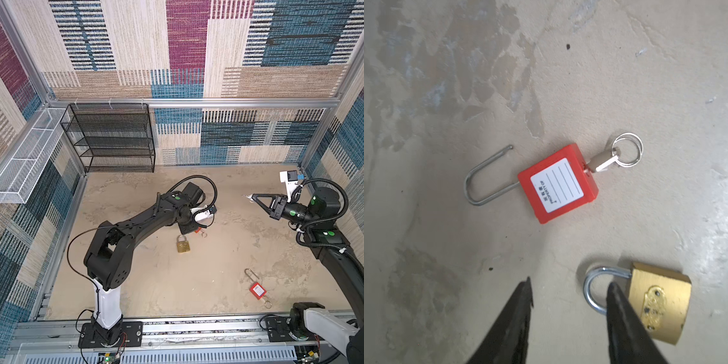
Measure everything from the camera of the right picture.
1. Is the closest approach of the TCP's axis to the red padlock at (556, 183) within 0.04 m?
A: No
B: Yes
B
2. Estimate the sideways and vertical offset of the key at (598, 162) from the gripper's line of sight.
A: left by 0.02 m; up by 0.02 m
B: right by 0.02 m; down by 0.02 m
C: right by 0.02 m; up by 0.02 m
D: left by 0.02 m; down by 0.02 m
C
3. The brass padlock at (661, 302) left of the gripper?
A: Yes
B: No
B
4. How far forward is the key at (598, 162), measured from the fingertips along where the gripper points?
A: 0.05 m
B: 0.02 m
C: 0.08 m
D: 0.03 m
C
5. How much up or down, in tool terms, separates the jaws' aim from the brass padlock at (661, 302)?
A: down by 0.05 m
B: up by 0.05 m
A
